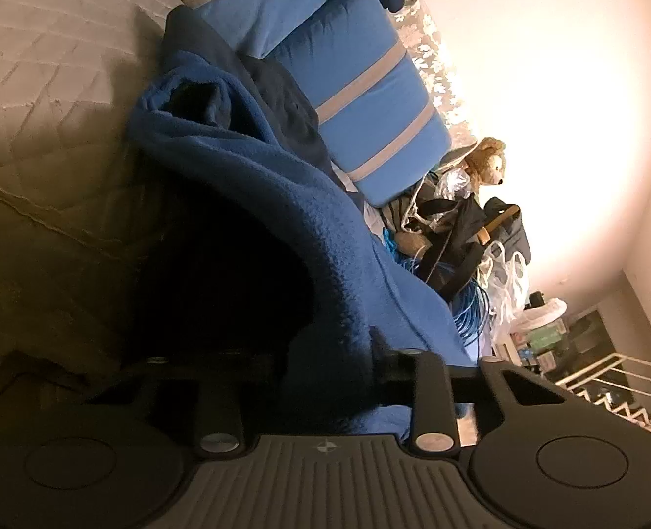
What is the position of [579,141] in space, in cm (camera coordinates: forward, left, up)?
(143.3, -129.1, 61.5)

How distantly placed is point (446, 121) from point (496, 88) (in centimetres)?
38.9

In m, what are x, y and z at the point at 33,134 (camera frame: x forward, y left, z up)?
(0.175, 0.199, 0.086)

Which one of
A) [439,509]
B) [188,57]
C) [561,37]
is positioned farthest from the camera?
[561,37]

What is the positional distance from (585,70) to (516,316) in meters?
1.128

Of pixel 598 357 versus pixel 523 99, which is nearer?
pixel 523 99

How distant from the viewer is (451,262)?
3.232ft

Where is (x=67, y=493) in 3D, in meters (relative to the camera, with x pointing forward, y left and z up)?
(0.040, 0.043, -0.039)

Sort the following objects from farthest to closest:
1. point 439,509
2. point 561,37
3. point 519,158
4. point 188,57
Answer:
point 519,158 > point 561,37 > point 188,57 > point 439,509

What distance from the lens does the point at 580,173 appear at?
5.320 ft

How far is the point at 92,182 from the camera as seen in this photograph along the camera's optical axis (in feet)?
0.716

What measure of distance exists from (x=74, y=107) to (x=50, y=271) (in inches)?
5.10

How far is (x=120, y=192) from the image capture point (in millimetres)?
241

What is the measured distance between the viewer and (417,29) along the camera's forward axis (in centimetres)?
75.8

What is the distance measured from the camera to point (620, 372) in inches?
117.68

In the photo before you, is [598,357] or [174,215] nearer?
[174,215]

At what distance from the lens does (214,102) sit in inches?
11.14

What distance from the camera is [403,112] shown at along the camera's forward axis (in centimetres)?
80.8

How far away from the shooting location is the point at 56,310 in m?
0.192

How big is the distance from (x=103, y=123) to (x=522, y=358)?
166.31 inches

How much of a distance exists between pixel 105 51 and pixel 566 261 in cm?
301.3

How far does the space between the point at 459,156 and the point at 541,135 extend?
26.60 inches

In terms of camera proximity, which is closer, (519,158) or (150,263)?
(150,263)
